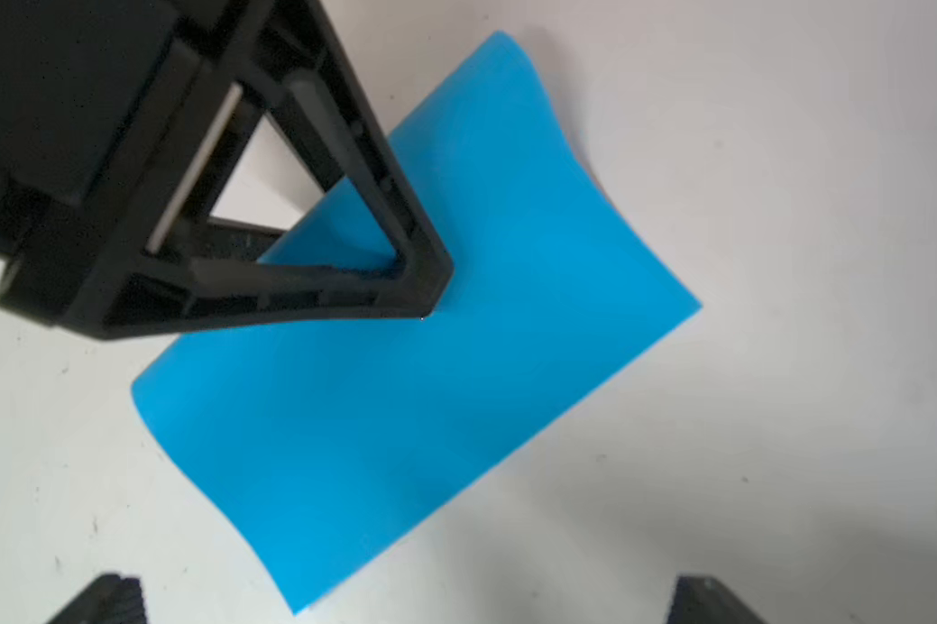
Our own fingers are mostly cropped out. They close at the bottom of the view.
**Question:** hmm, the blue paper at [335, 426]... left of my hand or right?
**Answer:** The side of the gripper that the blue paper at [335, 426] is on is the left.

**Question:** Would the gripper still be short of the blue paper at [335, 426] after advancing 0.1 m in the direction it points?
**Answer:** no

